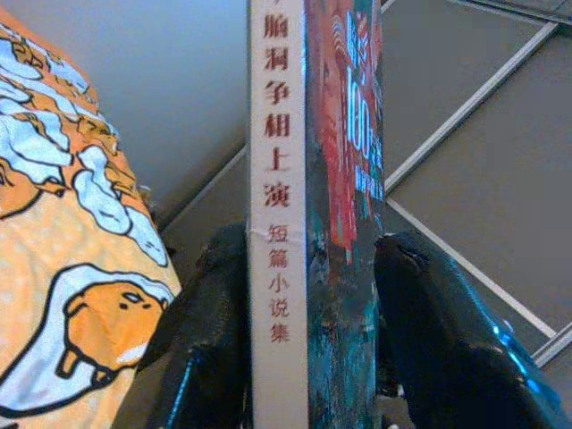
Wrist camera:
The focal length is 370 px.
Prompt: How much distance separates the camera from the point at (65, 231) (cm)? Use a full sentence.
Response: The distance from the camera to the point at (65, 231) is 44.5 centimeters.

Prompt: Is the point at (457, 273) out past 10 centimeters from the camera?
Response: no

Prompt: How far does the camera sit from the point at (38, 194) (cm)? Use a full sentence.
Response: The camera's distance to the point at (38, 194) comes out to 46.1 centimeters.

